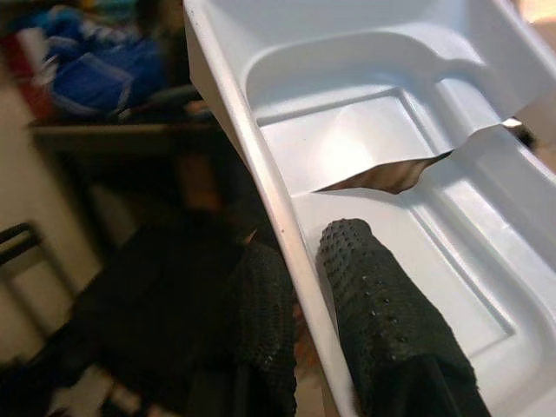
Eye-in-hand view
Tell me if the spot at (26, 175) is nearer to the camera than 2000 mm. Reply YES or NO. YES
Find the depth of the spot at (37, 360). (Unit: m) Looking through the camera, the spot at (37, 360) is about 0.939 m away.
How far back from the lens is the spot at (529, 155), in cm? The spot at (529, 155) is at a depth of 15.0 cm.
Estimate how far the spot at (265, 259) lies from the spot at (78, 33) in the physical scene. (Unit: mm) As the crow flies, the spot at (78, 33) to the spot at (265, 259) is 998 mm.
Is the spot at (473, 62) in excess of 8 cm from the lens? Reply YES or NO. YES
